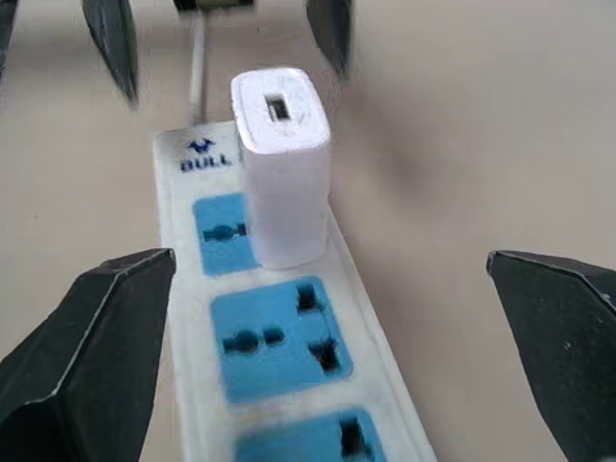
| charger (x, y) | (282, 183) |
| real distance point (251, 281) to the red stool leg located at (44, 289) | Can't see any red stool leg. |
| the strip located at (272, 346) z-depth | 146 millimeters. |
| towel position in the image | Not visible. |
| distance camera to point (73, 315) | 67 millimeters. |
